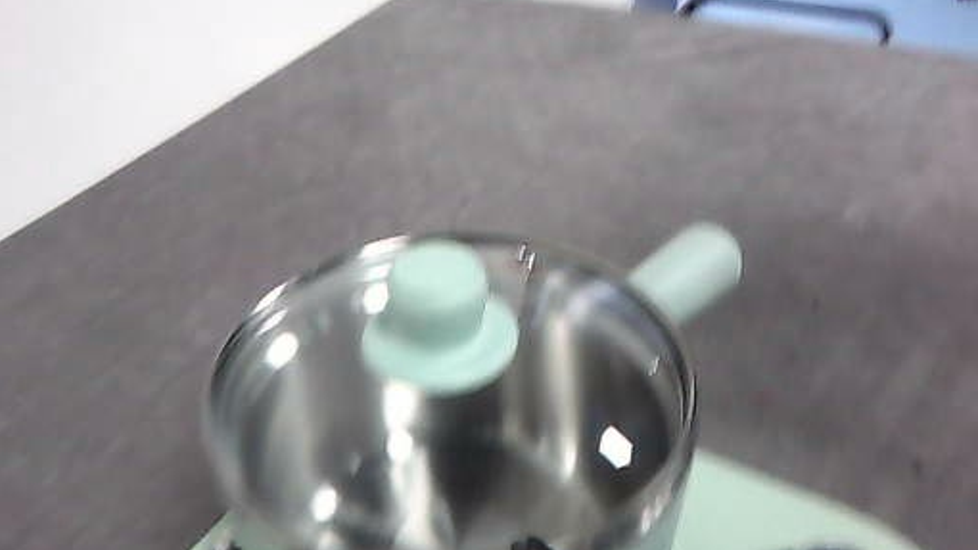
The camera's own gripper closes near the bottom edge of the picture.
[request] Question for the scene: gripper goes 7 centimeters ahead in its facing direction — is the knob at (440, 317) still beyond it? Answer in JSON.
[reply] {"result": true}
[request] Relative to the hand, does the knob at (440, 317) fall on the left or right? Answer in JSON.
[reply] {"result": "right"}
